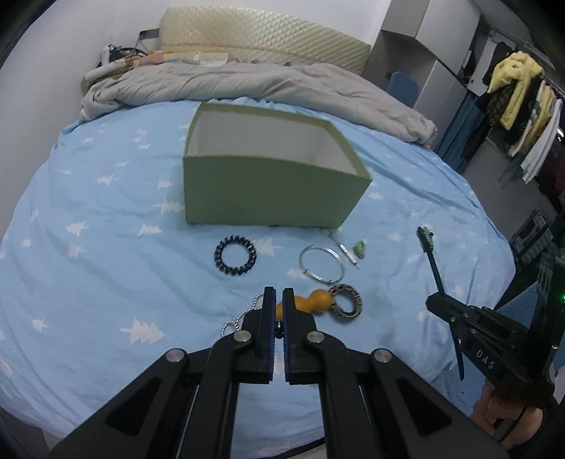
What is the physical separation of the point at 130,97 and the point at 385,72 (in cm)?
223.2

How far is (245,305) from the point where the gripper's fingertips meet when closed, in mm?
116

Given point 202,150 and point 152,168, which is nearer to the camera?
point 152,168

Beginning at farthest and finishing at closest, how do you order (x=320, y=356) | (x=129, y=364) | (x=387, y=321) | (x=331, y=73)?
(x=331, y=73) > (x=387, y=321) > (x=129, y=364) > (x=320, y=356)

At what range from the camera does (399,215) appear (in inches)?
16.72

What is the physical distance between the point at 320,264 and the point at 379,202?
0.240 metres

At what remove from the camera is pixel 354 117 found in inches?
29.17

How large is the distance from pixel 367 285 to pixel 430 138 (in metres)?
1.086

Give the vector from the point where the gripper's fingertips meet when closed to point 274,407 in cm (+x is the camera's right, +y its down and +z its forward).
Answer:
(-0.4, 13.4, 3.8)

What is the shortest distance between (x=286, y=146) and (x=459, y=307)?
0.387 m

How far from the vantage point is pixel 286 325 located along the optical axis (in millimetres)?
87

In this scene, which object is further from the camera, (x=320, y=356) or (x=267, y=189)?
(x=267, y=189)

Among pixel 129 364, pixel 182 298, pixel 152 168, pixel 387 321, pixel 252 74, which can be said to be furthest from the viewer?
pixel 252 74

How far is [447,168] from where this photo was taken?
79.6cm

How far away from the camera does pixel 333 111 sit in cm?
71.1

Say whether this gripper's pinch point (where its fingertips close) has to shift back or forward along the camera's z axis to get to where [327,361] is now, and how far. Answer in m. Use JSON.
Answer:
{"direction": "back", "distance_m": 0.065}

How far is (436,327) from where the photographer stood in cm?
25.6

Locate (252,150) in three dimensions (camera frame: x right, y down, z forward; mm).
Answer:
(-50, -169, 398)

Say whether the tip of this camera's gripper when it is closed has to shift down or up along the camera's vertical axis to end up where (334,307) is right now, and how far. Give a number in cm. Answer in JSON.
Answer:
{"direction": "down", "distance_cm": 4.7}

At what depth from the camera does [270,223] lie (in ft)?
1.020

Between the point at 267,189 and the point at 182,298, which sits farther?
the point at 267,189

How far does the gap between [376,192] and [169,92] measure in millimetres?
674

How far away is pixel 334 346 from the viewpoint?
0.240ft

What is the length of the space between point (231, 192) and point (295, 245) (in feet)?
0.376

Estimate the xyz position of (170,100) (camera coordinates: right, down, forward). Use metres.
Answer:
(-0.343, -0.440, 0.532)

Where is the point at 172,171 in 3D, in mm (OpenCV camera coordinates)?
(-186, -117, 340)

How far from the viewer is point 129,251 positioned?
0.763 ft
